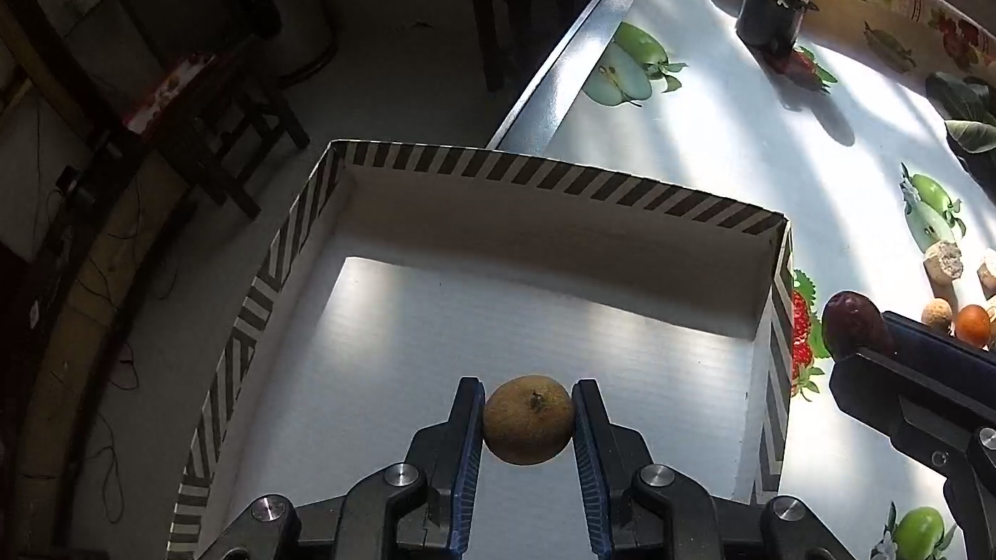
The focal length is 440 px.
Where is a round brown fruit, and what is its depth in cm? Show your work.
Position in the image: (529, 420)
Edge pixels: (529, 375), (529, 465)
Size in pixels = 465 - 375 = 90 px
True size ≈ 2.4 cm
Distance from the camera = focal length · true size / size in pixels = 440 · 2.4 / 90 = 11.7 cm
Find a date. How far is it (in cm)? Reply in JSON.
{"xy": [853, 323], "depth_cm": 9.7}
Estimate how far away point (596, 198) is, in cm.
20.5
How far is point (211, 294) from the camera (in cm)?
108.7
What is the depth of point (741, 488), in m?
0.16
